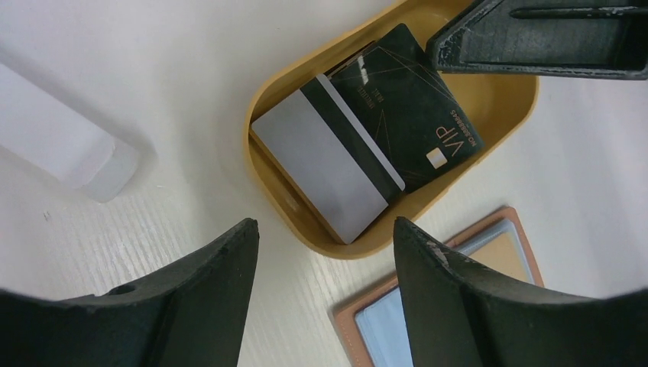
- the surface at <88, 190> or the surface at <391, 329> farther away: the surface at <391, 329>
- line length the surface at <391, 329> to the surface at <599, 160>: 24.0 cm
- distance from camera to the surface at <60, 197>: 16.2 cm
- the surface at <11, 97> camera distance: 14.2 cm
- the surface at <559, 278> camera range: 26.7 cm
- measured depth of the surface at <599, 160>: 28.6 cm
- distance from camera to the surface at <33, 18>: 16.1 cm
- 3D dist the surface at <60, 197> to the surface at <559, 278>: 34.5 cm
